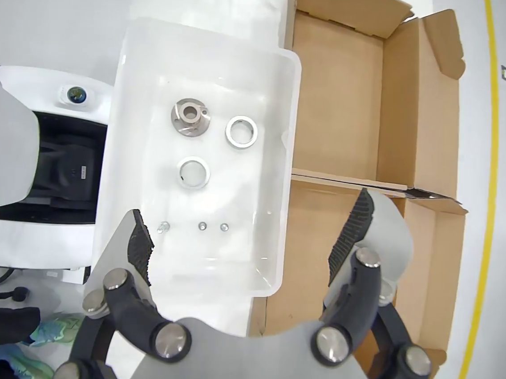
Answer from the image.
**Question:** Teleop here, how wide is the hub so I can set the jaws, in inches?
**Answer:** 2.1 inches

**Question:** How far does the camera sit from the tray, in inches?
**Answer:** 10.4 inches

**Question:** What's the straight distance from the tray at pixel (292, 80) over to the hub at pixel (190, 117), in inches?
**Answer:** 5.9 inches

